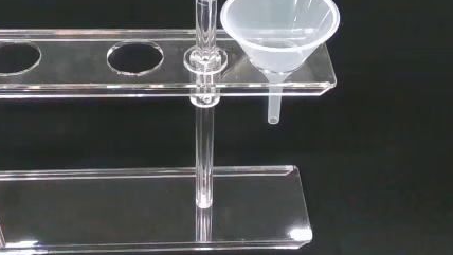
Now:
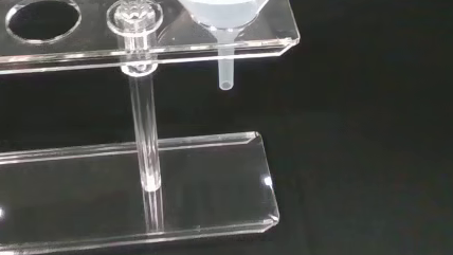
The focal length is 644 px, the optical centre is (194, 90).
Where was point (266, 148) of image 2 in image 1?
[302, 180]
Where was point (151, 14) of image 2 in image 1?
[219, 58]
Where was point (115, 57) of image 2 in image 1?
[188, 89]
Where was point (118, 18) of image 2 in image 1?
[192, 59]
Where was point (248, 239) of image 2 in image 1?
[284, 253]
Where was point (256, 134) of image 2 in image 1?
[294, 168]
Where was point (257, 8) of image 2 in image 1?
[303, 58]
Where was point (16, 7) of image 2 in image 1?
[113, 48]
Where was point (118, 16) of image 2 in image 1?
[192, 58]
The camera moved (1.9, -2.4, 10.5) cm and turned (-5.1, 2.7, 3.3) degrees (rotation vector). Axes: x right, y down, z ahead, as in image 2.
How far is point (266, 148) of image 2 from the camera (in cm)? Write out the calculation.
Same point in image 1: (302, 180)
Lens distortion: small
With the camera's turn undone = (302, 180) rotated by (5.1, -2.7, -3.3) degrees = (274, 116)
Shift in y = 116 − 148 = -32 px
Pixels from centre = 116 − 90 = 26 px
Depth = (focal length × move down − pixels from centre × move ahead) ÷ shift = (644 × (-2.4) − 26 × 10.5) ÷ (-32) = (-1545.6 − 273) ÷ (-32) = -1818.6 ÷ (-32) = 56.8 cm
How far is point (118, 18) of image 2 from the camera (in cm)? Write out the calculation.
Same point in image 1: (192, 59)
Lens distortion: small
With the camera's turn undone = (192, 59) rotated by (5.1, -2.7, -3.3) degrees = (158, 2)
Shift in x = 158 − 118 = 40 px
Pixels from centre = 158 − 194 = -36 px
Depth = (focal length × move right − pixels from centre × move ahead) ÷ shift = (644 × 1.9 − (-36) × 10.5) ÷ 40 = (1223.6 − (-378)) ÷ 40 = 1601.6 ÷ 40 = 40.0 cm
